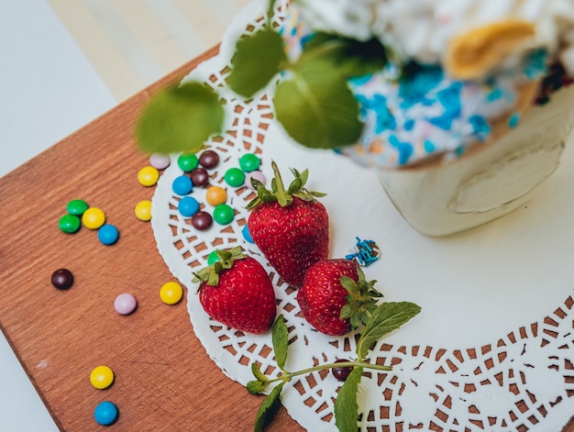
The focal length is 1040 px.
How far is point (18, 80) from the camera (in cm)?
72.1
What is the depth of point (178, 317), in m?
0.552
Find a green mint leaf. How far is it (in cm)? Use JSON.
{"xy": [317, 107], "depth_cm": 40.3}
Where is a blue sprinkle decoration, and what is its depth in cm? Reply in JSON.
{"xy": [365, 252], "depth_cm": 54.1}
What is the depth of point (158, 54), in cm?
69.2
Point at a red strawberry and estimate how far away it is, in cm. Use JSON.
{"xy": [289, 226], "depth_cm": 51.2}
